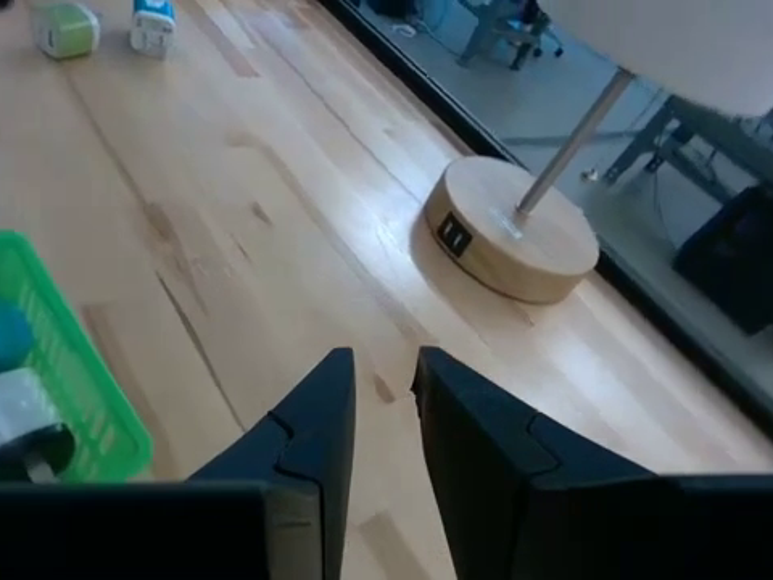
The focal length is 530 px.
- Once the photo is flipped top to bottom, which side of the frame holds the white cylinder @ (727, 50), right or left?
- right
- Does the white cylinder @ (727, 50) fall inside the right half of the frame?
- yes
